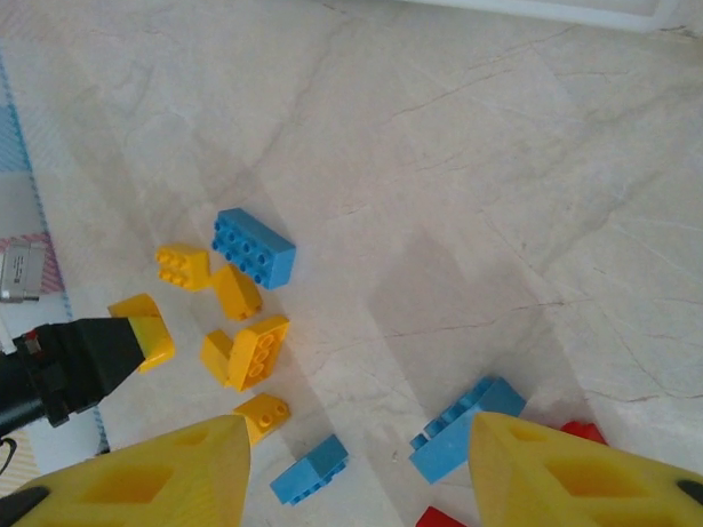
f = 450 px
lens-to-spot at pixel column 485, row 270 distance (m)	0.231
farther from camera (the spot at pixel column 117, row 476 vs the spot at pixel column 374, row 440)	spot at pixel column 374, row 440
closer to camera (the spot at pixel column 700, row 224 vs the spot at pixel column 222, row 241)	spot at pixel column 700, row 224
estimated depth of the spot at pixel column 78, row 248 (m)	0.541
